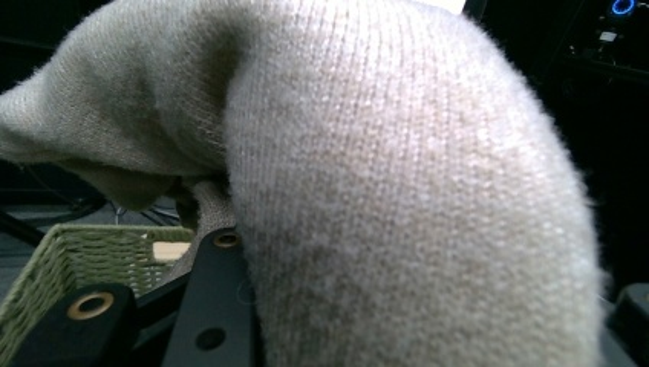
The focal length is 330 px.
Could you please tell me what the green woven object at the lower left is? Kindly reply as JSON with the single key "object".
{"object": "basket"}
How far is pixel (231, 265) from where the picture was taken (meters)? Round it. Answer in a sentence.
From where the picture was taken, pixel (231, 265) is about 0.08 metres away.
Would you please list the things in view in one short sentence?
In view are a beige knitted cloth, a green woven basket, black gripper parts, some dark cables and a glowing blue ring.
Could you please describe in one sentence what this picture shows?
A light beige knitted cloth fills much of the view close to the camera, with black gripper parts beside it, a green woven basket at the lower left and a dark background.
Which one is more in the foreground, the cloth at pixel (398, 190) or the basket at pixel (46, 268)? Answer in a sentence.
Depth-wise, of the cloth at pixel (398, 190) and the basket at pixel (46, 268), the nearer is the cloth.
